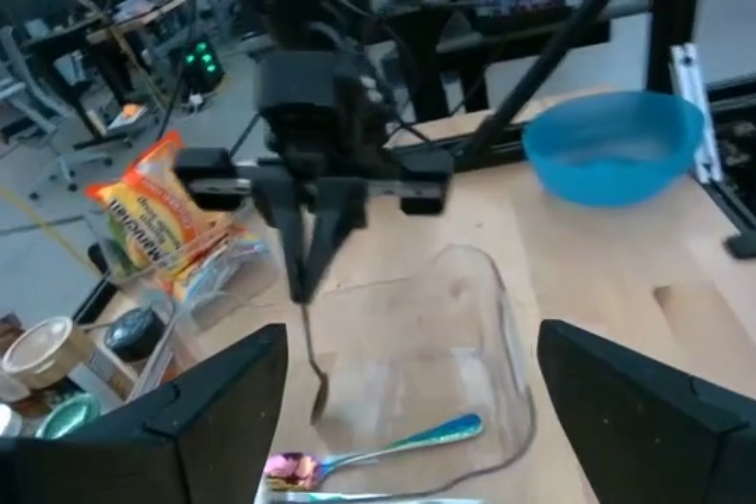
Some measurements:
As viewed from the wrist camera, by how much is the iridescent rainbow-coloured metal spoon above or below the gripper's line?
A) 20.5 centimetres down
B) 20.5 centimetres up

A)

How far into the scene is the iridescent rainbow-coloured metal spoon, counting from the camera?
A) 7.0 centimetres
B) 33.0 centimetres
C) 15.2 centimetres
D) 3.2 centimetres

B)

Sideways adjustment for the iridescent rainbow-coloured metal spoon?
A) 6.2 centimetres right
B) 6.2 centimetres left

B)

